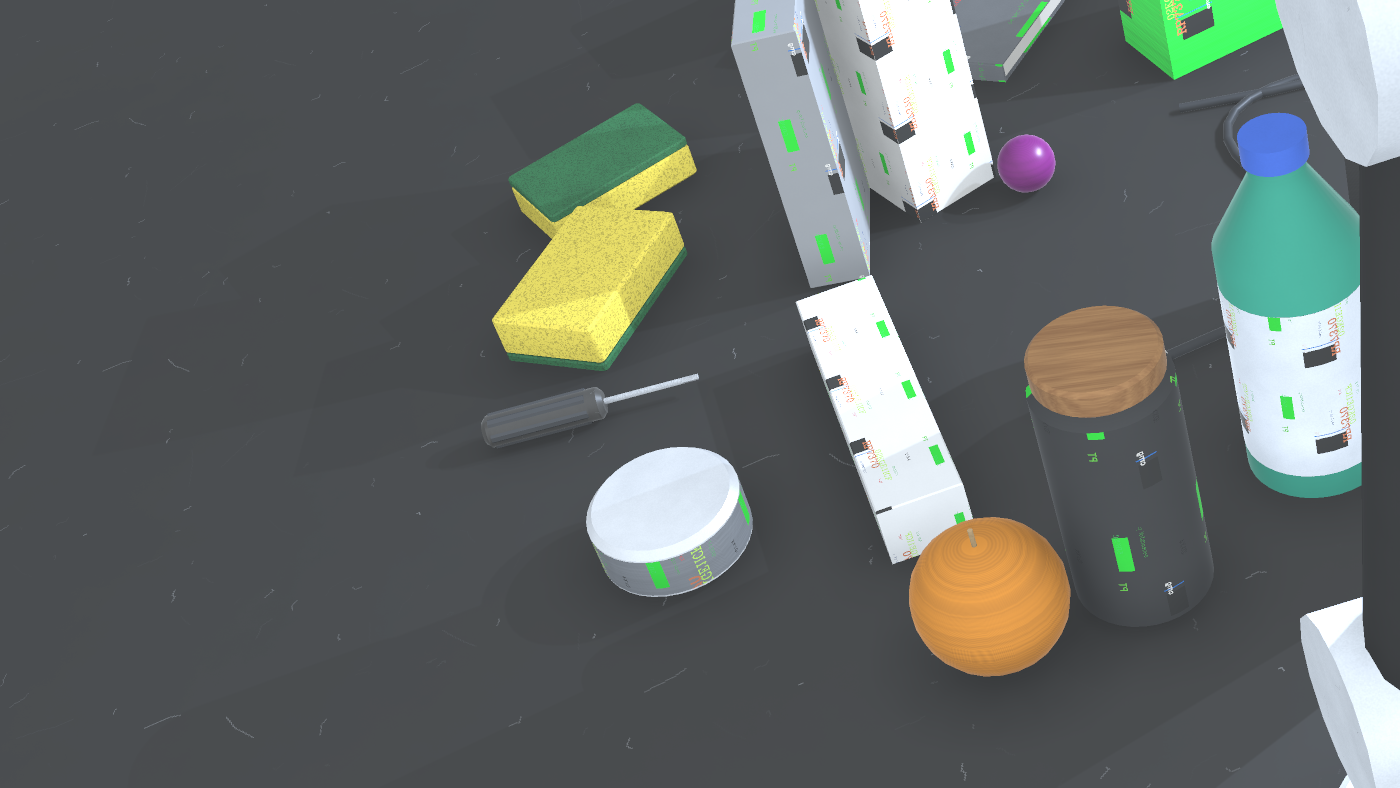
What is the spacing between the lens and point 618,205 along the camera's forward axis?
1395 mm

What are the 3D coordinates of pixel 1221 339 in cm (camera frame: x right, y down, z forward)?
(28.1, -2.9, 114.9)

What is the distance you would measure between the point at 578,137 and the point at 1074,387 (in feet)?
1.94

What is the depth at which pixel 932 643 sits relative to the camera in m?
1.00

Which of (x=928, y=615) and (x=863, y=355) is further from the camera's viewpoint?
(x=863, y=355)

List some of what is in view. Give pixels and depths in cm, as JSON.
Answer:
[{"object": "box", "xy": [884, 417], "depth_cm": 112.2}, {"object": "can", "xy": [669, 521], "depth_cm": 111.5}]

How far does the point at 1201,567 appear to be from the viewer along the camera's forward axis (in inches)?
39.40

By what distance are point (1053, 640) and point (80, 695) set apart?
0.56 metres

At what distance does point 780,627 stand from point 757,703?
49 millimetres

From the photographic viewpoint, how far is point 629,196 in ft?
4.58

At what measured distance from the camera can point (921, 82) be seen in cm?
125.3

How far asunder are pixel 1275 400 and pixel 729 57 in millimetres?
612

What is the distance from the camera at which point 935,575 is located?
990 mm

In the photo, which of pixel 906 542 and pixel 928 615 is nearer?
pixel 928 615

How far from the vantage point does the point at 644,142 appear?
1407mm

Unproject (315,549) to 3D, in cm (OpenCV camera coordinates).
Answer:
(-22.3, 9.0, 123.8)

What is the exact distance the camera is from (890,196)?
4.341ft

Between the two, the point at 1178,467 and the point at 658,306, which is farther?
the point at 658,306
